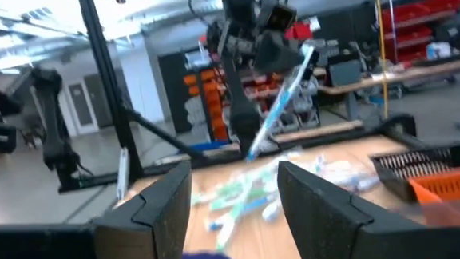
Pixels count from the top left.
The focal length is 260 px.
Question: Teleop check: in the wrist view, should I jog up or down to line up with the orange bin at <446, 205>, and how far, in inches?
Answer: 5 inches down.

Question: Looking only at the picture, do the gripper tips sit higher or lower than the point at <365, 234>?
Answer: Higher.

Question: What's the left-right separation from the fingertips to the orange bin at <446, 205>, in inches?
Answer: 9 inches right.

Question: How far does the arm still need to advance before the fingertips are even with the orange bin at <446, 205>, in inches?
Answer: Roughly 5 inches.

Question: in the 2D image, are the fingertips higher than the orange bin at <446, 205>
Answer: Yes.

